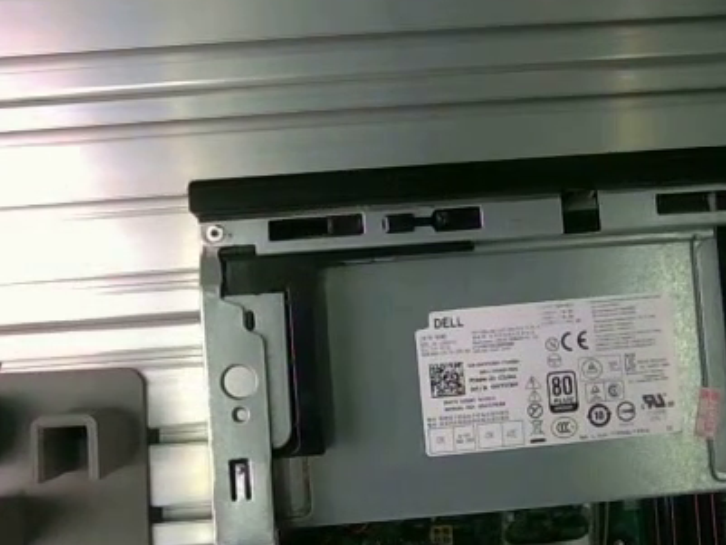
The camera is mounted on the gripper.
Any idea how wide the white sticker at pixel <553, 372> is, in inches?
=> 1.7 in
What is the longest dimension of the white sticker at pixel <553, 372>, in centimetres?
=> 7.7 cm
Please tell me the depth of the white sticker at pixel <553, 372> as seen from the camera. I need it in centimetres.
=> 21.3 cm
